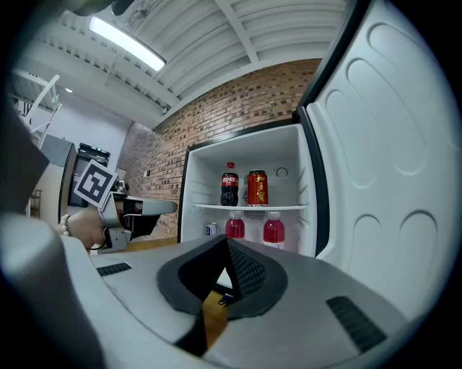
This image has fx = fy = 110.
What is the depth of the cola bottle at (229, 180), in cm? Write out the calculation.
Actual span ~ 15.5 cm
Edge pixels: (228, 205), (230, 162)
Span in the image = sqrt((230 - 228)**2 + (205 - 162)**2) = 43 px
Distance from the camera = focal length * actual span / span in the image = 110 * 15.5 / 43 = 39.7 cm
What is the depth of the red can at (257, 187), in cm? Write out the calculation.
Actual span ~ 6.1 cm
Edge pixels: (247, 187), (267, 187)
Span in the image = 267 - 247 = 20 px
Distance from the camera = focal length * actual span / span in the image = 110 * 6.1 / 20 = 33.5 cm
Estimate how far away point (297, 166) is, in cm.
30.8
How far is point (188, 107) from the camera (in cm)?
132.7
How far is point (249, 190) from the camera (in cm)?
34.7
